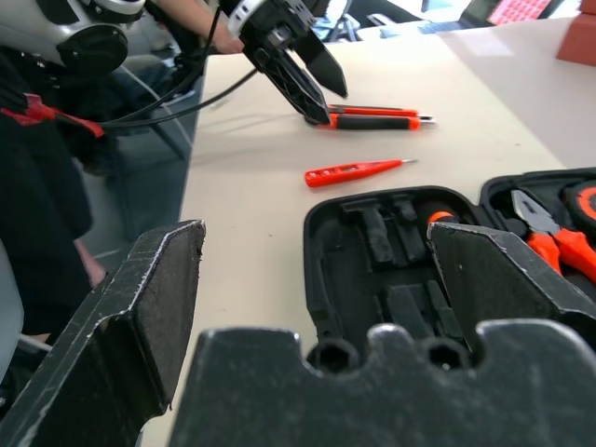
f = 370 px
Find out if the point at (162, 332) is farther than 4.1 centimeters from the camera
1: No 2: Yes
2: Yes
Find out if the point at (429, 188) is farther than 20 centimeters from the camera
1: Yes 2: No
1: Yes
Find out if the point at (553, 327) is farther than 10 centimeters from the camera
1: Yes 2: No
2: No
